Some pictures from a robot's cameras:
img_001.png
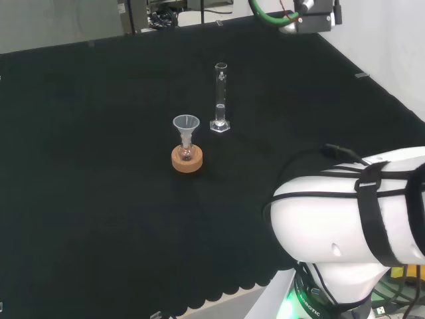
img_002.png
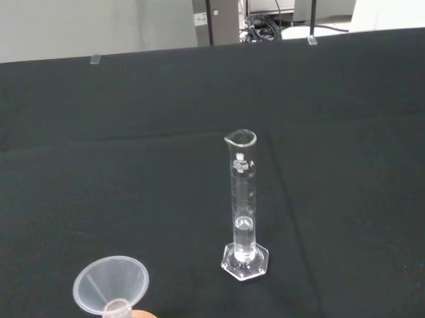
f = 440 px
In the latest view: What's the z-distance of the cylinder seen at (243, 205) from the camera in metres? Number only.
0.488
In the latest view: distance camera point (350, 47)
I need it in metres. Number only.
0.989
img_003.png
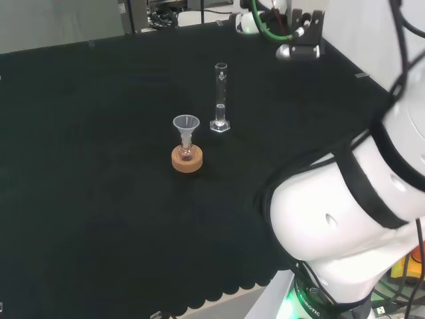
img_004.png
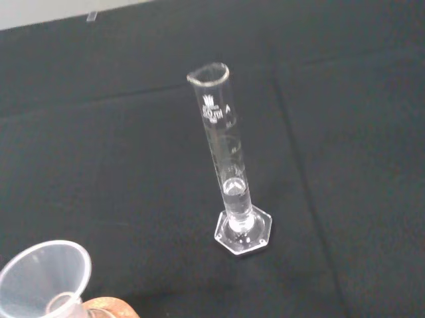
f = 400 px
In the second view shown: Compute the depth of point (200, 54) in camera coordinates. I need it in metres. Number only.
1.008
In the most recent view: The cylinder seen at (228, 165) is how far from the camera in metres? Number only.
0.348
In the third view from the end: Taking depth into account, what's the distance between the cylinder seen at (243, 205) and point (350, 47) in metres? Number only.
0.648
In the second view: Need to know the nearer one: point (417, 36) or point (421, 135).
point (421, 135)
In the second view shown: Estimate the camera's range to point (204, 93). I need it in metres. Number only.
0.879
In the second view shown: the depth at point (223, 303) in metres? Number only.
0.518
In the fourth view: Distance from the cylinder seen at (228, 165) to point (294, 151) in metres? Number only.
0.171
